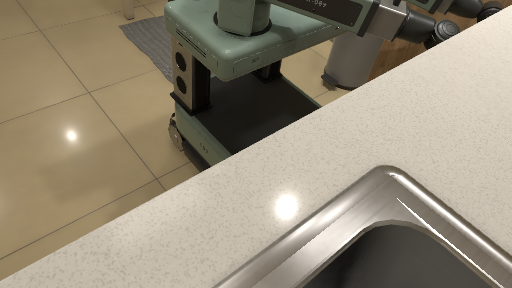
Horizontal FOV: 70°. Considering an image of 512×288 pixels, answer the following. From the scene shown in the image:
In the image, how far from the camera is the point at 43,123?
5.049 ft

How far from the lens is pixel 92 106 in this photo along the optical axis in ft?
5.381

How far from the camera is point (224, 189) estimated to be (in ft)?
1.051

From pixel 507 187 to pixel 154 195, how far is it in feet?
3.914

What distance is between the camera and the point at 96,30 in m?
2.039

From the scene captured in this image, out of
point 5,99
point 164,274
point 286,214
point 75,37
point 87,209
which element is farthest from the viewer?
point 75,37

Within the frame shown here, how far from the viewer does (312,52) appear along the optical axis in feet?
7.068

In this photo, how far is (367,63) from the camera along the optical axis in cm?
182.8

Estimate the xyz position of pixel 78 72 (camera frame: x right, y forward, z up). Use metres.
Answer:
(-0.857, 1.783, 0.345)

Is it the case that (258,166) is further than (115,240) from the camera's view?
Yes

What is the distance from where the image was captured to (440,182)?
1.170 ft

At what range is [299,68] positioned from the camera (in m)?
2.030

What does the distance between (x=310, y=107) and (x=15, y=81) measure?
1.344 meters

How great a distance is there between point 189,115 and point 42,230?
2.024 ft

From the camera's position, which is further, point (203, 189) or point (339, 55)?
point (339, 55)

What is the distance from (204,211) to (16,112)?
63.02 inches

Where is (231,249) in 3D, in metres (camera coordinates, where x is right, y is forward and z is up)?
(-0.019, 0.284, -0.081)

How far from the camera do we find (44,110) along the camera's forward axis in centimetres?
158.9

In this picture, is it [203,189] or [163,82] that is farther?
[163,82]

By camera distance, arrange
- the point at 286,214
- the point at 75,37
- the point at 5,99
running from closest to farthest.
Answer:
1. the point at 286,214
2. the point at 5,99
3. the point at 75,37

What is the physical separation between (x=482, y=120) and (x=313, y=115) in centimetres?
20.4

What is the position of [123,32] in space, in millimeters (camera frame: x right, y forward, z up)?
(-738, 2058, 621)

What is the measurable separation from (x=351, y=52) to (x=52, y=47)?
4.947 feet
